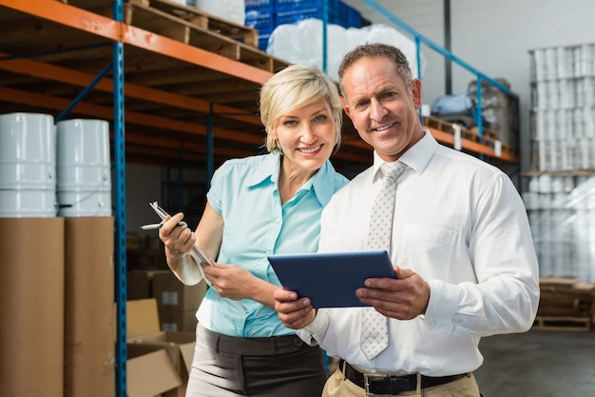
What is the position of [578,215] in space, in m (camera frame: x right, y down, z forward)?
(5.20, 0.32, 13.02)

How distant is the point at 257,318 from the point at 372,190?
603 millimetres

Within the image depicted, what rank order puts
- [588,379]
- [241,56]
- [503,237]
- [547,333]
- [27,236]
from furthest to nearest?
[547,333], [588,379], [241,56], [27,236], [503,237]

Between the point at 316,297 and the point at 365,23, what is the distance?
608 inches

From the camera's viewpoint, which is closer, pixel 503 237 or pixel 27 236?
pixel 503 237

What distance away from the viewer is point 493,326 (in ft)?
5.99

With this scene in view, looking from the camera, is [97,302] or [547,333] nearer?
[97,302]

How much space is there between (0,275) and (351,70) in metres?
2.03

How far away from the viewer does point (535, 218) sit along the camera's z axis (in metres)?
13.5

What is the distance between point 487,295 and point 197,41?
3567 mm

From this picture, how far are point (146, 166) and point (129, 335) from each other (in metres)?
9.70

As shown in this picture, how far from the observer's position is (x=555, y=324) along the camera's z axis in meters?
11.4

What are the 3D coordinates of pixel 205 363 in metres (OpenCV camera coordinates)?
(-0.32, 0.58, 2.48)

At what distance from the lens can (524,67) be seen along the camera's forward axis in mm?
15688

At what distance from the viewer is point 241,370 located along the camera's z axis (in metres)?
2.40

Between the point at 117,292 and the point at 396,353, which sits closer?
the point at 396,353

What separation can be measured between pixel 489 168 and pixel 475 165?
0.04 m

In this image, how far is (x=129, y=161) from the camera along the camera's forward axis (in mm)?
13891

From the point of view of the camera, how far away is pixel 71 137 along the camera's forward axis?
11.8ft

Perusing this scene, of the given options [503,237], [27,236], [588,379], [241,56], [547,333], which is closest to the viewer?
[503,237]

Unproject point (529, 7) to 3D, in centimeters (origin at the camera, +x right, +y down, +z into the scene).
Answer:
(512, -421, 1550)

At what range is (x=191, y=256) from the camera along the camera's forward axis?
8.12 feet

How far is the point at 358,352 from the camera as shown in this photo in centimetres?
207
